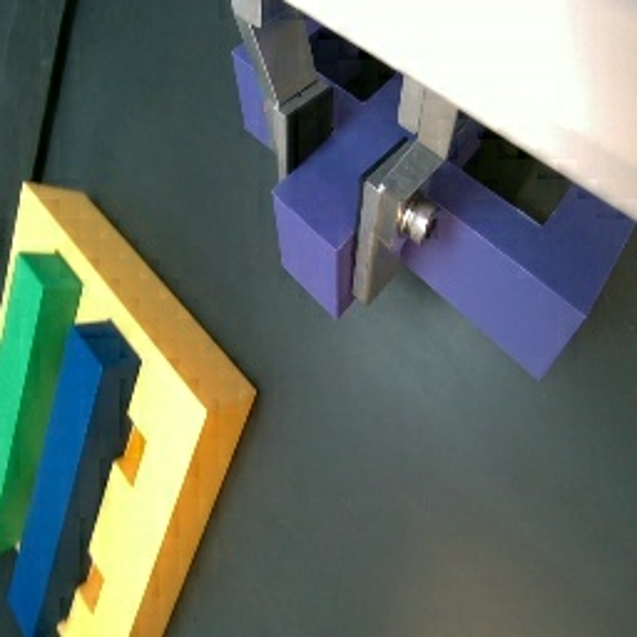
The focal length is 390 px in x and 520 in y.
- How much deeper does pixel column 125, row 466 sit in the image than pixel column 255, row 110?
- 3.4 inches
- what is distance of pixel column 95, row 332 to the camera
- 10.0 inches
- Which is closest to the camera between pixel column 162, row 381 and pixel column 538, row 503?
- pixel column 538, row 503
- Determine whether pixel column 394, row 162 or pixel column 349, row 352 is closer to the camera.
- pixel column 394, row 162
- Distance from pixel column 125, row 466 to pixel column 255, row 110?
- 8.2 inches
